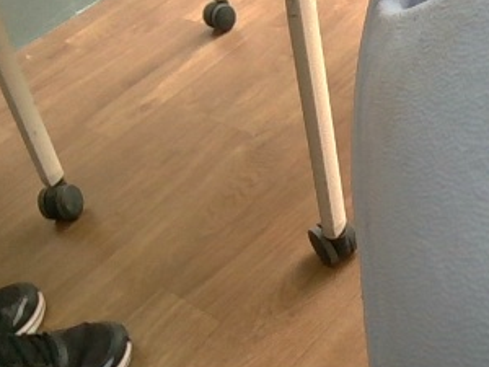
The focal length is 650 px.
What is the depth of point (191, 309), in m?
0.753
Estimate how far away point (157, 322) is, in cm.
75.2
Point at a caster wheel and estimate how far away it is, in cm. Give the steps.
Pixel: (62, 198)
Edge pixels: (42, 210), (81, 196)
Apparent size = sqrt((81 - 42)**2 + (210 - 196)**2) = 41 px
Actual size ~ 5.4 cm
Distance = focal length * actual size / apparent size = 650 * 5.4 / 41 = 85.6 cm
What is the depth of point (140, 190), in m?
0.929
